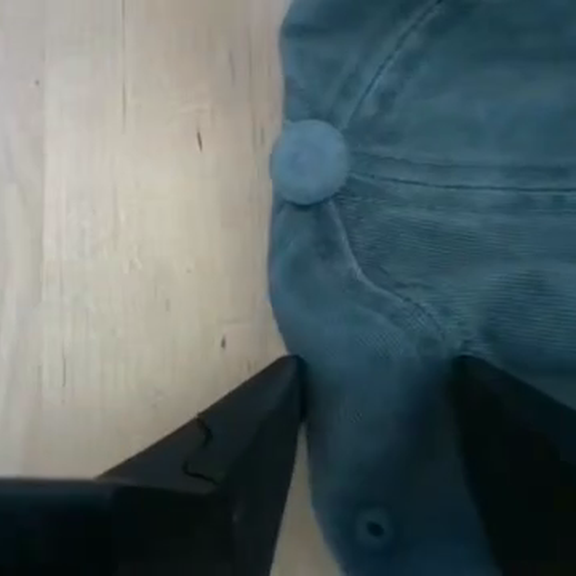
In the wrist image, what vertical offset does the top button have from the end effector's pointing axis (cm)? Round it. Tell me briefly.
4 cm up in the wrist view.

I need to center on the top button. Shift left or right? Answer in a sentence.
It's left for the top button.

